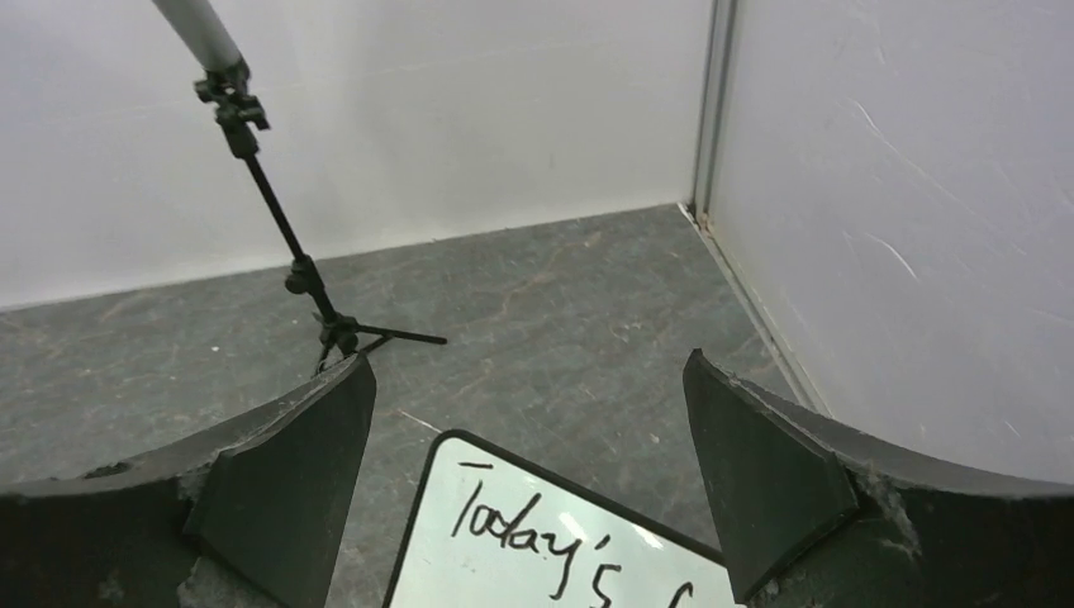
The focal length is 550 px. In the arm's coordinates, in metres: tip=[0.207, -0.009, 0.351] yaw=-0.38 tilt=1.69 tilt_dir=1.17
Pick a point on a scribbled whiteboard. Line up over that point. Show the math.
Scribbled whiteboard: at (531, 545)
Where the gripper would land: below the image
Offset right in the image ≈ -0.023 m
Offset up in the image ≈ 0.039 m
Image right, in the arm's axes = (cos(yaw), sin(yaw)) = (cos(-0.38), sin(-0.38)) = (0.929, -0.371)
Image up, in the arm's axes = (-sin(yaw), cos(yaw)) = (0.371, 0.929)
Move = offset right × image right + offset up × image up = -0.023 × (0.929, -0.371) + 0.039 × (0.371, 0.929) = (-0.007, 0.045) m
Target = tip + move = (0.207, -0.009) + (-0.007, 0.045) = (0.200, 0.036) m
Length of the move = √((-0.007)² + 0.045²) = 0.046 m
Lined up before the move (within 0.02 m)? 0.046 ≥ 0.02, so no
